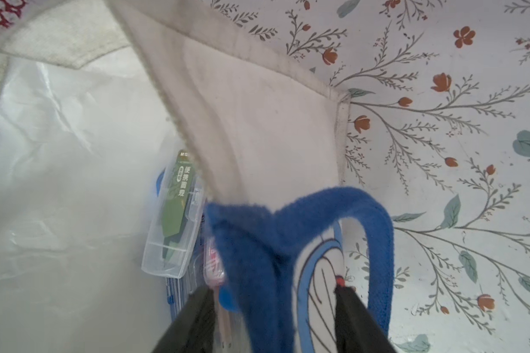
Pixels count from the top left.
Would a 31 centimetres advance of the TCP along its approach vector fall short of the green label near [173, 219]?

No

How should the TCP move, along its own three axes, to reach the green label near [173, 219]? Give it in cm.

Shift 8.8 centimetres to the left, 7.9 centimetres down and 13.0 centimetres forward.

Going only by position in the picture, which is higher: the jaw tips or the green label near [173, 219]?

The green label near [173, 219] is higher in the picture.

